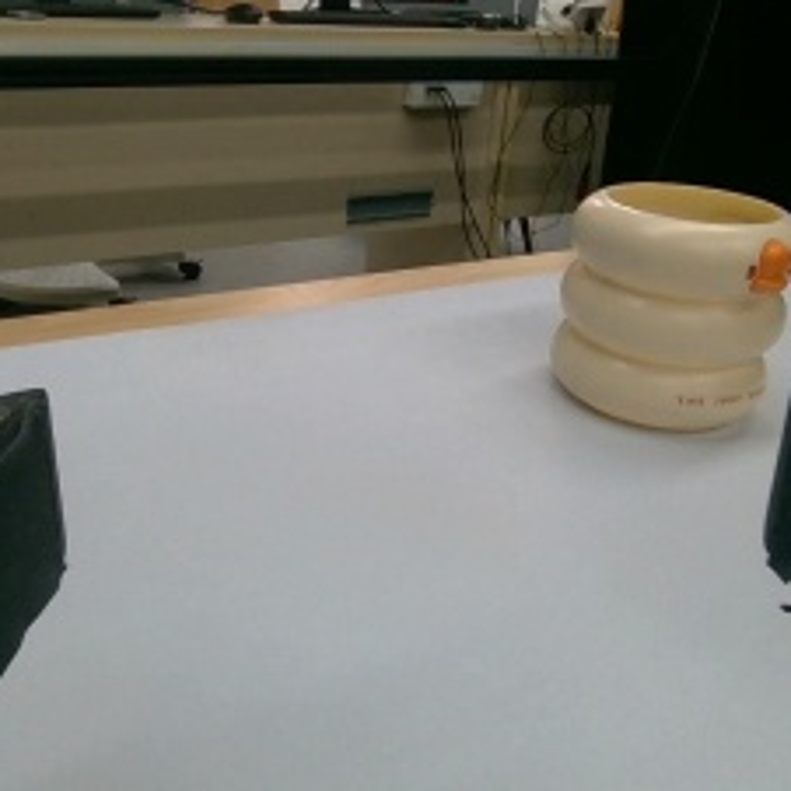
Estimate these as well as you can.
In camera coordinates, the cream ringed cup at (680, 302) has a depth of 33.0 centimetres.
The cream ringed cup at (680, 302) is approximately 10.0 centimetres in width.
